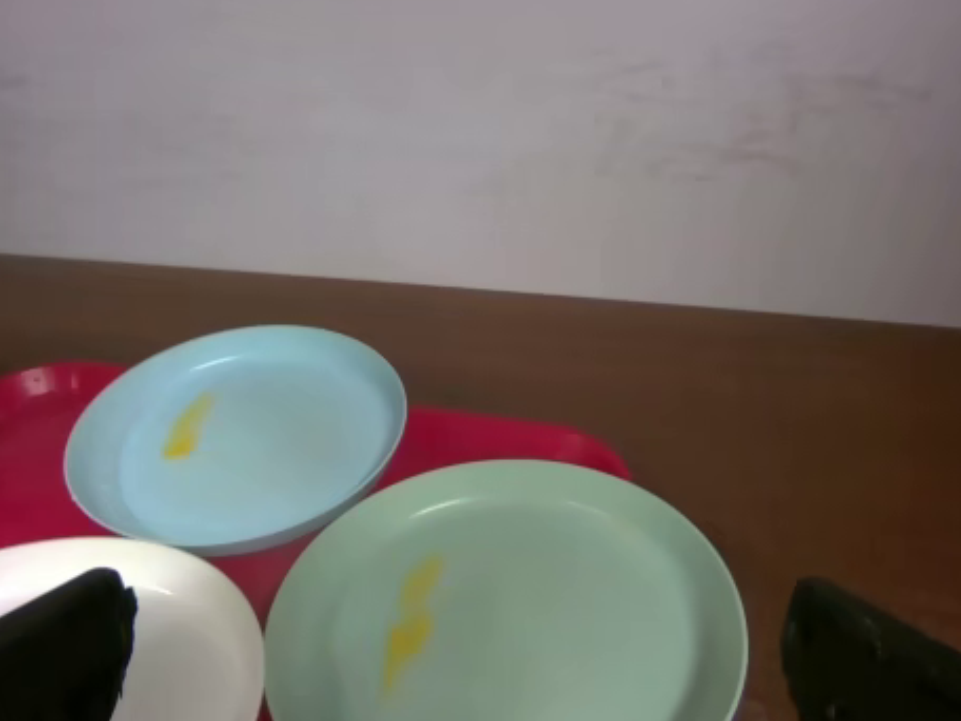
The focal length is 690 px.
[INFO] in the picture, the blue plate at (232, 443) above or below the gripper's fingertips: above
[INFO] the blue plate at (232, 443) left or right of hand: left
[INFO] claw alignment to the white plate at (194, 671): left by 104 mm; down by 157 mm
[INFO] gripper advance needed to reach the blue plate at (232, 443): 270 mm
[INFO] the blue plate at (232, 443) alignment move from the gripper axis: left by 131 mm; down by 142 mm
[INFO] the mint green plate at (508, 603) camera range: 298 mm
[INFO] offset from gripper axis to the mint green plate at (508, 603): right by 23 mm; down by 151 mm
